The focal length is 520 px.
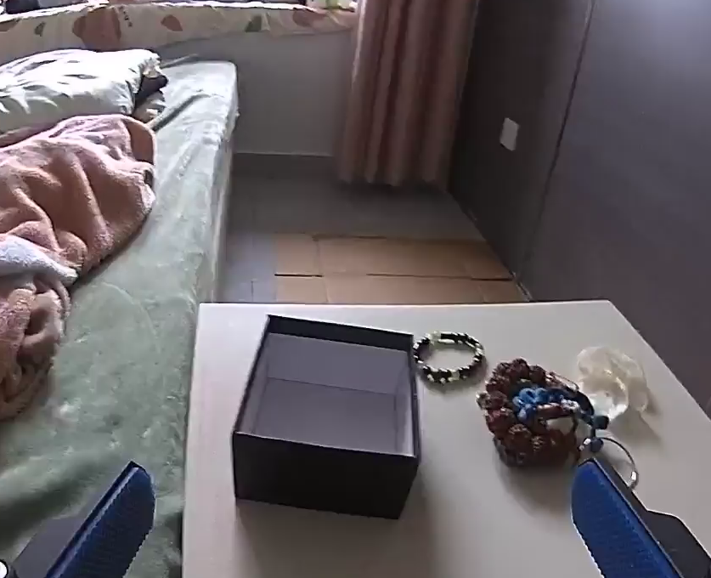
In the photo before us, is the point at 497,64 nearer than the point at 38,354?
No

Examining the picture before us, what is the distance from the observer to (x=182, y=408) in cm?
36.3

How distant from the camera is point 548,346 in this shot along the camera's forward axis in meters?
0.473

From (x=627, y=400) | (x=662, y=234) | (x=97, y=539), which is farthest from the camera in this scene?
(x=662, y=234)

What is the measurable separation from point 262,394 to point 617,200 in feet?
3.224

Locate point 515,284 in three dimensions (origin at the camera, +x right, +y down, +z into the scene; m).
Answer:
(0.467, -0.017, 1.485)

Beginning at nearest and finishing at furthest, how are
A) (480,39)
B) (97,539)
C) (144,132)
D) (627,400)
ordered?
1. (97,539)
2. (627,400)
3. (144,132)
4. (480,39)

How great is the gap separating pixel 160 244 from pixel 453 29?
1.465 m

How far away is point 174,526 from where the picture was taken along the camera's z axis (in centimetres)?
27.5

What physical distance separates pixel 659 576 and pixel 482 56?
6.154 ft

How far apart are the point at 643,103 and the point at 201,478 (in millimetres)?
1064

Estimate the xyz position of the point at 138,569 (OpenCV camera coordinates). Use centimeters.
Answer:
(-12.2, 15.4, 24.3)

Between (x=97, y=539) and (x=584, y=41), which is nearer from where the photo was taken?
(x=97, y=539)

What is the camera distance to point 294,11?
1629 mm

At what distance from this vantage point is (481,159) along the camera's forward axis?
1.725m

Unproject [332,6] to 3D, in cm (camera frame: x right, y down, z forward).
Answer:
(-8.1, -99.3, 164.5)

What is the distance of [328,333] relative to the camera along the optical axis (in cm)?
36.8

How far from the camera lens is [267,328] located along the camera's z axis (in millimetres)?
362

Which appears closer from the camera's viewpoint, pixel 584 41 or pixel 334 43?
pixel 584 41

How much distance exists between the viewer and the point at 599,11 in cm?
103.1

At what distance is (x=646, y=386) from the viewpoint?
416mm

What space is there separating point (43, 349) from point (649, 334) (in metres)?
1.006

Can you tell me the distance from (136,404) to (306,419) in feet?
0.449
